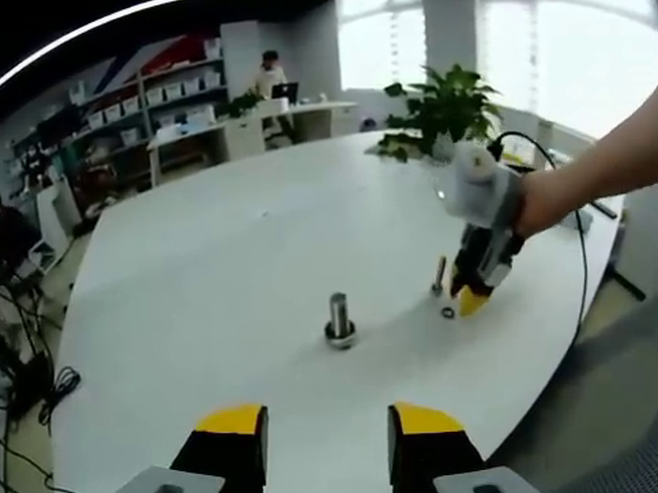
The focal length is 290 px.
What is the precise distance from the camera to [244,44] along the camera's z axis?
417.7 centimetres

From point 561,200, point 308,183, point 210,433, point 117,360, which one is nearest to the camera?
point 210,433

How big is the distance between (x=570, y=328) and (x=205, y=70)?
18.577 ft

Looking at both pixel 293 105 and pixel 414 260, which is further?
pixel 293 105

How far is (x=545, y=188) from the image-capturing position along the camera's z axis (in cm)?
22.5

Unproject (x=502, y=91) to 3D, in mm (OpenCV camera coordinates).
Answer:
(1522, -1426, 1965)

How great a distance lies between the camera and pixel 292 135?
4006 millimetres

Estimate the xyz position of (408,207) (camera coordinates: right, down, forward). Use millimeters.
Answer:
(172, -87, 612)

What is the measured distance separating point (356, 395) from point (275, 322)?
144mm

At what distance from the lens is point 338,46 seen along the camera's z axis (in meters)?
3.695

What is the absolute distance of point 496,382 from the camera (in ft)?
0.822

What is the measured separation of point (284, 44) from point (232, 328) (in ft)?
19.051

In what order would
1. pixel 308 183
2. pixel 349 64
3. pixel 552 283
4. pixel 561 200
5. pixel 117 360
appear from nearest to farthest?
pixel 561 200
pixel 117 360
pixel 552 283
pixel 308 183
pixel 349 64

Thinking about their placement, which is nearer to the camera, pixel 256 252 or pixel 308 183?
pixel 256 252

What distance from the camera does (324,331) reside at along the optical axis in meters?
0.317

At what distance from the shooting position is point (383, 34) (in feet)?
9.700

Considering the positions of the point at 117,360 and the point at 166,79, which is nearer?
the point at 117,360

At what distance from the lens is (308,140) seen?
366.1cm

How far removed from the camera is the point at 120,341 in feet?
1.076

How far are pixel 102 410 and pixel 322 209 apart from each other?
55.1cm

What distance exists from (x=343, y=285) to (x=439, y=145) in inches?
29.28

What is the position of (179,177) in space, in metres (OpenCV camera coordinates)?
(-2.025, -0.990, 3.499)

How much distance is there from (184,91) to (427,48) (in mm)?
3895
